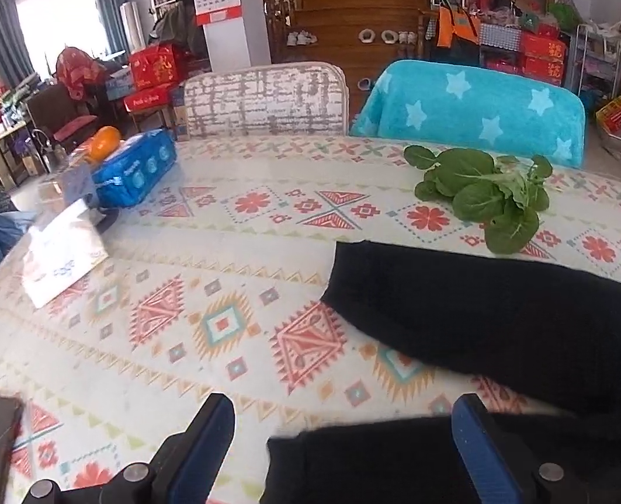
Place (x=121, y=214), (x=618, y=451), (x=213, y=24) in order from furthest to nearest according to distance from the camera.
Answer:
(x=213, y=24) → (x=121, y=214) → (x=618, y=451)

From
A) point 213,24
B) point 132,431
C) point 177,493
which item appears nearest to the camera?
point 177,493

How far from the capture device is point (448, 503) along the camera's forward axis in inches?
7.51

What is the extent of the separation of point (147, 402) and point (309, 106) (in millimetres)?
643

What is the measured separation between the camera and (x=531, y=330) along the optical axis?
0.28 meters

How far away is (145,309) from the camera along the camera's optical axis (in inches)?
15.31

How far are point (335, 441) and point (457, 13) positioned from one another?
264.9cm

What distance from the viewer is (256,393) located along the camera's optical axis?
295 millimetres

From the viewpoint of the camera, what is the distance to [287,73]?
0.72 metres

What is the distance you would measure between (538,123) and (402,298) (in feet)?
1.72

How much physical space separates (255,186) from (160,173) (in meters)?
0.22

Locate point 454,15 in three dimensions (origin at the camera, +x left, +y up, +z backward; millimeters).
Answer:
(-911, 1661, -1920)

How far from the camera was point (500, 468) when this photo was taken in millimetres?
66

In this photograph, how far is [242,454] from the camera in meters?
0.25

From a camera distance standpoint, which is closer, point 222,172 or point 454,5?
point 222,172

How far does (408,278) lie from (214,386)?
21.7 cm

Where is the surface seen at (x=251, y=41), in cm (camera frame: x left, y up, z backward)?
(45.0, 152.7, -225.3)

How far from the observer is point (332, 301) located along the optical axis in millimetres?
337

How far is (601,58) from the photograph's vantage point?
2309 mm

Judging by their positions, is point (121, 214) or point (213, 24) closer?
point (121, 214)

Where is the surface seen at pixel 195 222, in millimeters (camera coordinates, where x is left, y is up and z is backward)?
(166, 45, -502)

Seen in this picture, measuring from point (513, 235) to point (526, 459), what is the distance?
1.271ft

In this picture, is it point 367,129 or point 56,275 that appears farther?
point 367,129
